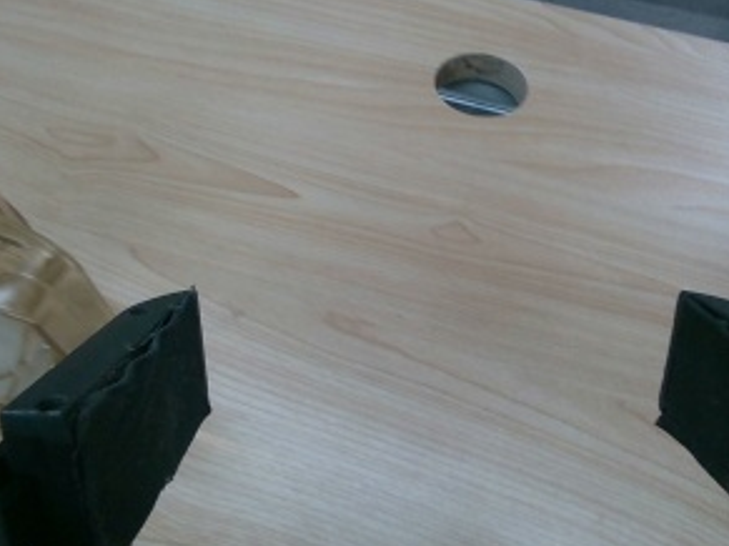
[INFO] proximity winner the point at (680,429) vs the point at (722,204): the point at (680,429)
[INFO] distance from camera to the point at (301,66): 297 millimetres
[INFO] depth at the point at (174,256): 235 millimetres
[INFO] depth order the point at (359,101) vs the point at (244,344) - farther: the point at (359,101)
